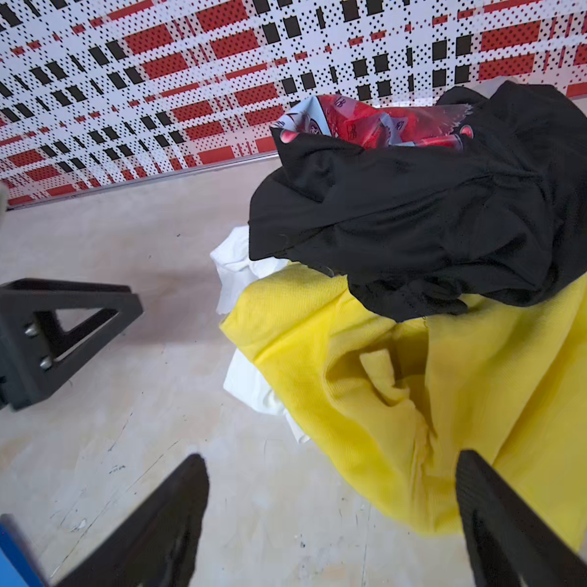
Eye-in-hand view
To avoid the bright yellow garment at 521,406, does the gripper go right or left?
Left.
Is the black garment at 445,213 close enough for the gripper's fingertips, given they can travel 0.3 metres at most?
Yes.
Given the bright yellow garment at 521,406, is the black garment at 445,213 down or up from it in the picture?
Up.
